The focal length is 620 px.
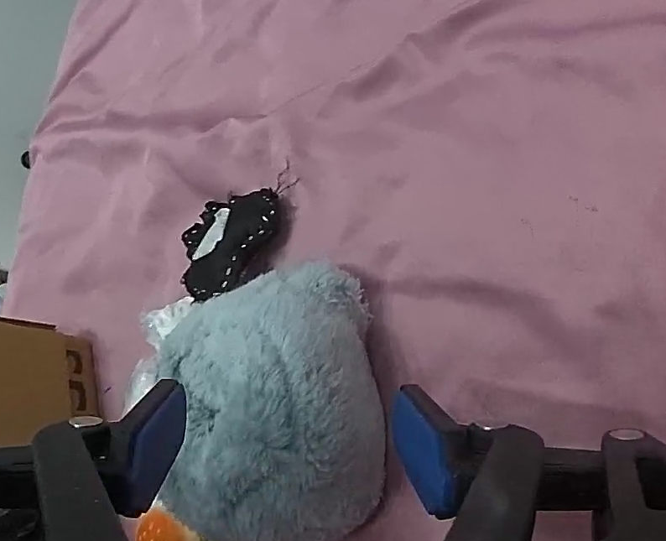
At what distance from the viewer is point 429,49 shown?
0.226 meters

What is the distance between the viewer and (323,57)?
263 millimetres

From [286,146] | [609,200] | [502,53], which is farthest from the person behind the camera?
[286,146]

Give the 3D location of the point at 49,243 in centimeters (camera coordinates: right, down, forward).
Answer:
(-19.6, -1.8, 40.4)

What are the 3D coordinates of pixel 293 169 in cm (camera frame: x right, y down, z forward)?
(-1.6, -4.2, 25.6)

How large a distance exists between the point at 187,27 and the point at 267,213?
0.550 feet

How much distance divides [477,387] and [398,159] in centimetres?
8.8

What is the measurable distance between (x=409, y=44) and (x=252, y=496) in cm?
17.3

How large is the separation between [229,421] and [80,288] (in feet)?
0.755

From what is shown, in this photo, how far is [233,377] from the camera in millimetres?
178

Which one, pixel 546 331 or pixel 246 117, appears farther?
pixel 246 117

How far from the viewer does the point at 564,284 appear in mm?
173

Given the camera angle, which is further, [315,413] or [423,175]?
[423,175]

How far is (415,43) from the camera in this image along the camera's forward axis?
0.230 m

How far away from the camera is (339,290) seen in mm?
206

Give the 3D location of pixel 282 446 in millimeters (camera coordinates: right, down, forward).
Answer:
(-14, 49, 168)

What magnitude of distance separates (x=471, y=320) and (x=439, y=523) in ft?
0.214

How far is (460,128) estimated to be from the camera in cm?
21.0

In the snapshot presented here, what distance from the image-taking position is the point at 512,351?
181 millimetres

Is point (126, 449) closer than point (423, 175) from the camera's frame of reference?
Yes

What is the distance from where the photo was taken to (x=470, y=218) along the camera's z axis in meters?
0.200

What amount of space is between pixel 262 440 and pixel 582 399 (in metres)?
0.089

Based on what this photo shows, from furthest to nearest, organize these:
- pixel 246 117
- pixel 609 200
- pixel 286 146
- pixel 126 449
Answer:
pixel 246 117
pixel 286 146
pixel 609 200
pixel 126 449
